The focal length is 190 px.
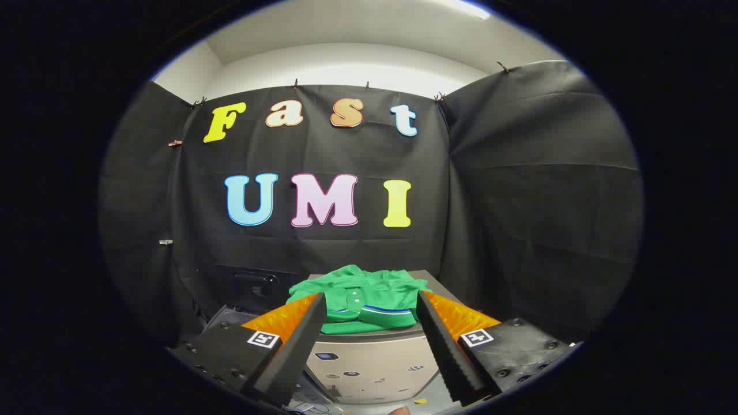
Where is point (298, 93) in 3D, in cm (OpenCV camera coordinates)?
(-48.9, -92.3, 91.3)

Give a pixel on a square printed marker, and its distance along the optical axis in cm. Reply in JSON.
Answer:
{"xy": [263, 339], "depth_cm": 5.7}

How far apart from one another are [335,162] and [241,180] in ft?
1.830

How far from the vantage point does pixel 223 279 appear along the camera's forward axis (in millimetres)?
506

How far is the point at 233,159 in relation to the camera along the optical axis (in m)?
0.836

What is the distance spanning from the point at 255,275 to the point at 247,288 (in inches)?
3.19

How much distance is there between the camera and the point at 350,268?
53.0cm

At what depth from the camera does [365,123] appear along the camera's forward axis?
1017 mm

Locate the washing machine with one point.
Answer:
(369, 363)

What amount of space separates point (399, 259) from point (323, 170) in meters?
0.708

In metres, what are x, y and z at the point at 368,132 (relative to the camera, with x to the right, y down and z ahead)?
(-0.028, -0.568, 1.022)

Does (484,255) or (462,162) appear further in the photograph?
(462,162)

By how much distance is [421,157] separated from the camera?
1061 millimetres

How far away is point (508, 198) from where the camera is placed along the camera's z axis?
0.687 m

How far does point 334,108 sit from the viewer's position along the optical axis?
38.25 inches

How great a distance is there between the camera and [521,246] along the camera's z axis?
2.027 ft

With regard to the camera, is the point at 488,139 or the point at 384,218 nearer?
the point at 488,139

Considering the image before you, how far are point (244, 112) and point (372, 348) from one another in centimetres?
145.4

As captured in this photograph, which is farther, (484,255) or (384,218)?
(384,218)

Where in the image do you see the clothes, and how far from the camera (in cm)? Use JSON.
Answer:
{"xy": [360, 300], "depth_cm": 36.0}
